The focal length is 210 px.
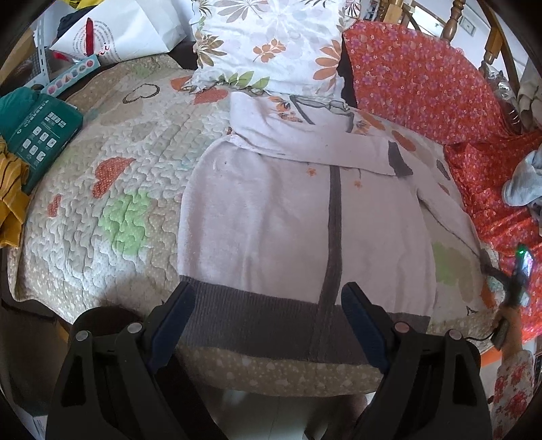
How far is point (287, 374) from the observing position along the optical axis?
19.9 cm

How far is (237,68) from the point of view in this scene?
426mm

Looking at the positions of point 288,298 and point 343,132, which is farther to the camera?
point 343,132

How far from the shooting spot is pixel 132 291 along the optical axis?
0.205 meters

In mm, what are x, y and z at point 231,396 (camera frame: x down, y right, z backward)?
(204, -44, -185)

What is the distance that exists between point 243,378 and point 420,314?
27.1 cm

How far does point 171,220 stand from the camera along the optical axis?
251 mm

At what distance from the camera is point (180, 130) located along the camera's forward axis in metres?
0.352

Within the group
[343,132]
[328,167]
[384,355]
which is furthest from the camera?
[343,132]

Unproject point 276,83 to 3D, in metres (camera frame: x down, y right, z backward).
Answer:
(-0.367, 0.020, -0.443)

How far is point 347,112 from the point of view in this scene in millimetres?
478

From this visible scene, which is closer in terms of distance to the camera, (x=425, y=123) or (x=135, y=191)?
(x=135, y=191)

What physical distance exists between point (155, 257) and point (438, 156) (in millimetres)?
826

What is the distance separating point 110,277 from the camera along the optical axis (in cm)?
20.3

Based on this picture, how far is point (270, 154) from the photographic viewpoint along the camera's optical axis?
13.43 inches

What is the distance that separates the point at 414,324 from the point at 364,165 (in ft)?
1.010

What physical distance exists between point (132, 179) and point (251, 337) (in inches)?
11.15

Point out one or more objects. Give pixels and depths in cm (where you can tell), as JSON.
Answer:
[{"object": "green box", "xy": [40, 135]}, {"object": "floral pillow", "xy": [271, 44]}, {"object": "white bag", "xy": [118, 30]}, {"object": "quilted bedspread", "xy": [111, 189], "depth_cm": 25.1}]
